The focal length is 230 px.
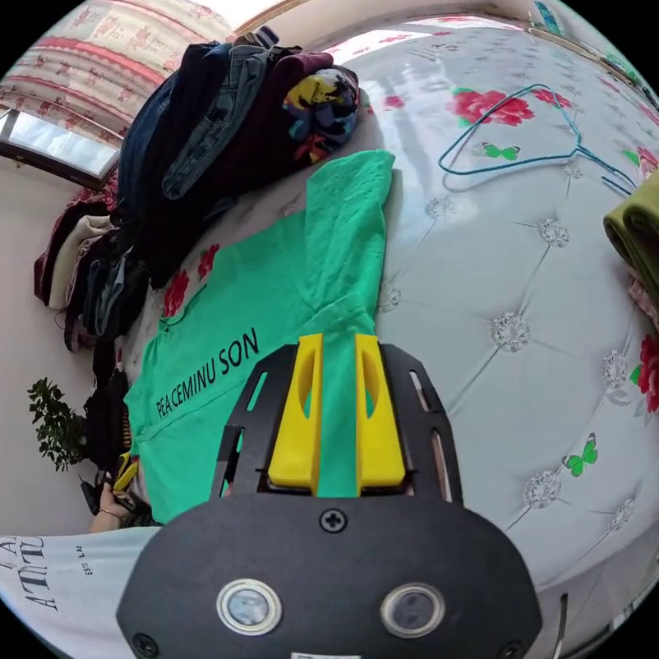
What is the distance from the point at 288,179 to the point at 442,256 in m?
0.356

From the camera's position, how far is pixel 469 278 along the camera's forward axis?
20.8 centimetres

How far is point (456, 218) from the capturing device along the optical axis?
8.97 inches

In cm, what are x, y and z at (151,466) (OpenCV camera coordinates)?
(-48.0, 36.2, 43.9)

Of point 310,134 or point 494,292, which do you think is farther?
point 310,134

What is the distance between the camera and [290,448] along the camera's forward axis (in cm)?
6.6

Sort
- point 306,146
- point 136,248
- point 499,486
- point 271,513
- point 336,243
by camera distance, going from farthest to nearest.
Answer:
1. point 136,248
2. point 306,146
3. point 336,243
4. point 499,486
5. point 271,513

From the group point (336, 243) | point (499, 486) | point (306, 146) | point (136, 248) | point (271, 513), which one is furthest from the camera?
point (136, 248)

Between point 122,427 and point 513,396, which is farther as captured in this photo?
point 122,427

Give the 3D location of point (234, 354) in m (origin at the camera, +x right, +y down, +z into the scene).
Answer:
(-0.150, 0.039, 0.345)

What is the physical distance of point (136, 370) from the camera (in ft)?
2.102

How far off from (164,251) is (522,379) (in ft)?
2.588

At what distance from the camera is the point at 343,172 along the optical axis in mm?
264

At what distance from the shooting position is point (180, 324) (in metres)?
0.481

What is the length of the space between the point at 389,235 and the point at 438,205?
7.3cm

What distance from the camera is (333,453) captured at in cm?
22.3

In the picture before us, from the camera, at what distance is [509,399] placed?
16.5 centimetres

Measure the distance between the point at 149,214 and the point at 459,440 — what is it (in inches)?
27.63

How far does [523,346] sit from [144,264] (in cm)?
87.6

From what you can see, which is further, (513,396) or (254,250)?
(254,250)

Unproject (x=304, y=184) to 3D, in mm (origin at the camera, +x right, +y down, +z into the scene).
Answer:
(-45, -268, 379)

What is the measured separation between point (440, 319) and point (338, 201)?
190 mm

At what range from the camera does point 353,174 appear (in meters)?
0.261
